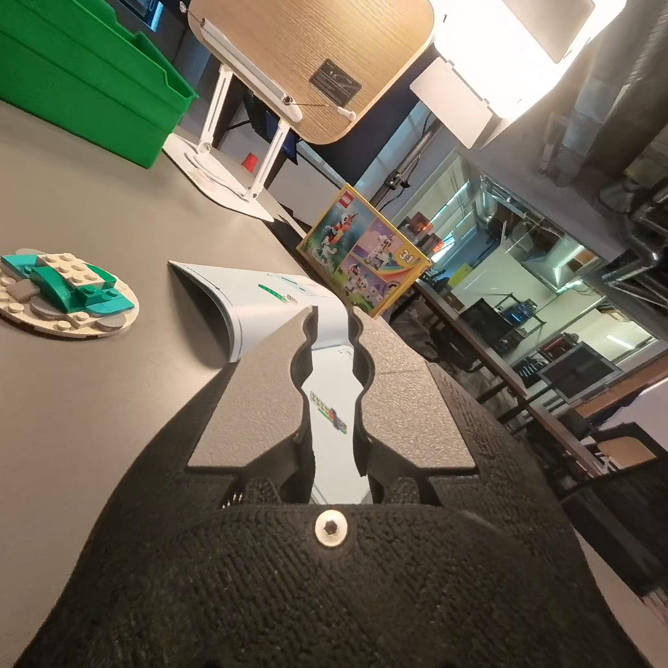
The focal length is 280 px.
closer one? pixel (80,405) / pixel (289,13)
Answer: Pixel (80,405)
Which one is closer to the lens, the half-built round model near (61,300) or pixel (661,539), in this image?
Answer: The half-built round model near (61,300)
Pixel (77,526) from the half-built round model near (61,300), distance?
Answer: 4.1 in
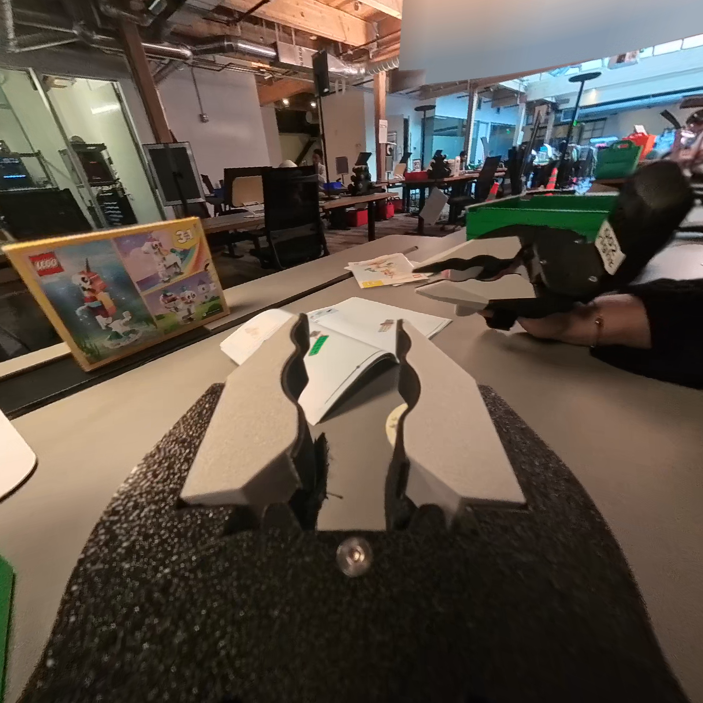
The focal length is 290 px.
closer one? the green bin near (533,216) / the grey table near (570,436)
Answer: The grey table
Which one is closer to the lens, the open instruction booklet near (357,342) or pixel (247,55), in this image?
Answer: The open instruction booklet near (357,342)
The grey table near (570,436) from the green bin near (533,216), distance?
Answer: 17.2 in
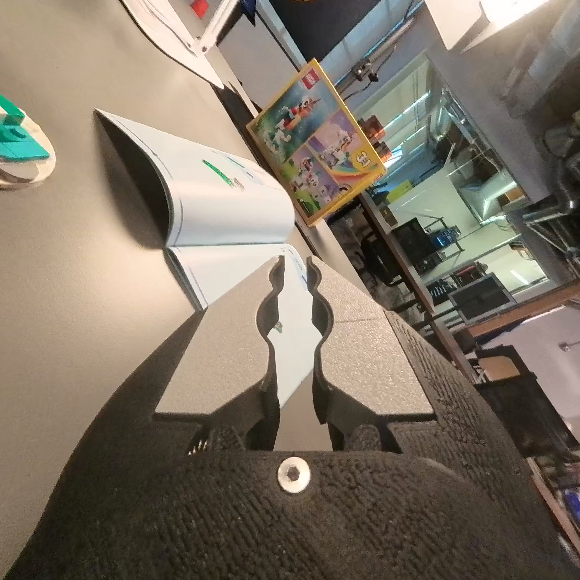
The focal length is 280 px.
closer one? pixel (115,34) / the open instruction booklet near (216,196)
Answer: The open instruction booklet near (216,196)
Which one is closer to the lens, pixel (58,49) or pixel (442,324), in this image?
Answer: Pixel (58,49)
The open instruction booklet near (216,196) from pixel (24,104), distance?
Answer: 4.3 in
